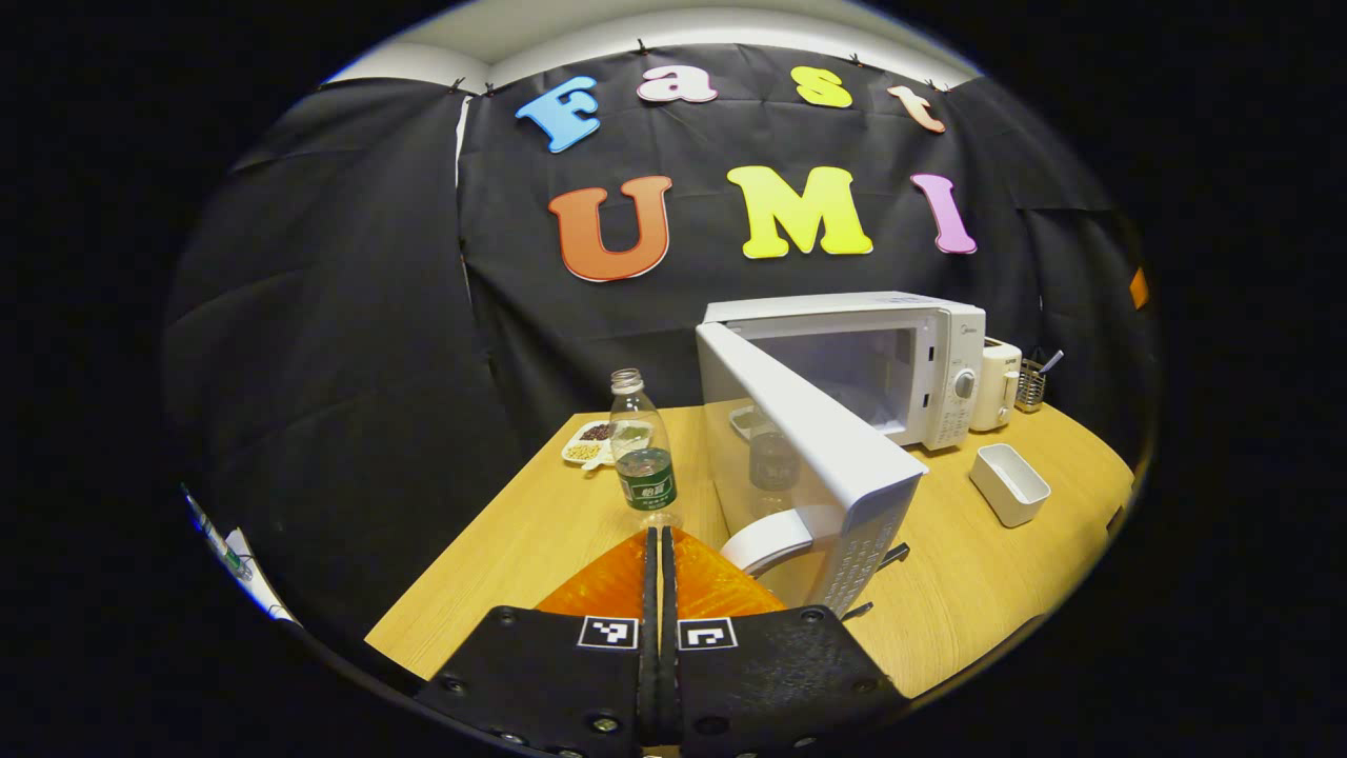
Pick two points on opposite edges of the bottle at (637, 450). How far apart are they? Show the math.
Physical size ≈ 5.7 cm
Opposite edges: (612, 456), (669, 443)
Apparent size = √((669 − 612)² + (456 − 443)²) = 58 px
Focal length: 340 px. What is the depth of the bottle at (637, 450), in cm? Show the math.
Distance from the camera = focal length × physical size ÷ apparent size = 340 × 5.7 ÷ 58 = 33.4 cm
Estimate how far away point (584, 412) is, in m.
0.83
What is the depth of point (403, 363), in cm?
55.0
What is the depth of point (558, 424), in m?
0.82
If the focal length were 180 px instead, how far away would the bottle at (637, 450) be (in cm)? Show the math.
Distance from the camera = focal length × physical size ÷ apparent size = 180 × 5.7 ÷ 58 = 17.7 cm
